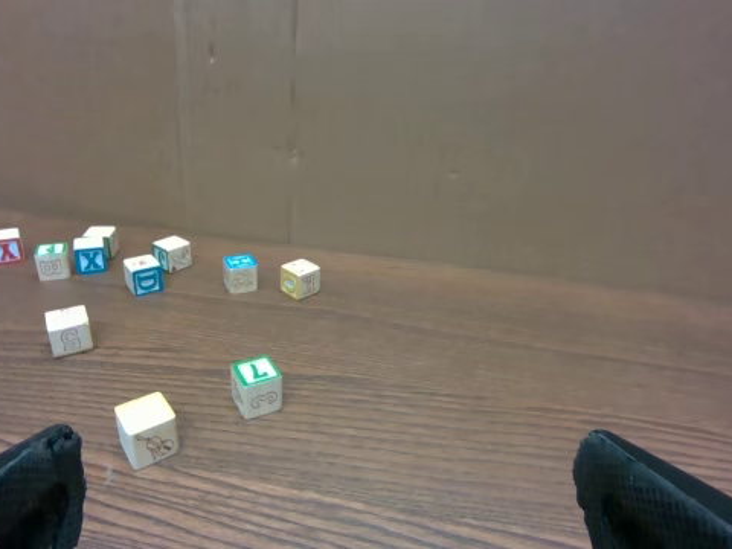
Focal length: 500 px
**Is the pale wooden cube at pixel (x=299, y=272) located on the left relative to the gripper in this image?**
yes

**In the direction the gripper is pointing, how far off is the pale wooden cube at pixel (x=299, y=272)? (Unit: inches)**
15.4 inches

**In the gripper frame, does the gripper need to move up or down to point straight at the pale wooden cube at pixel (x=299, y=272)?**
down

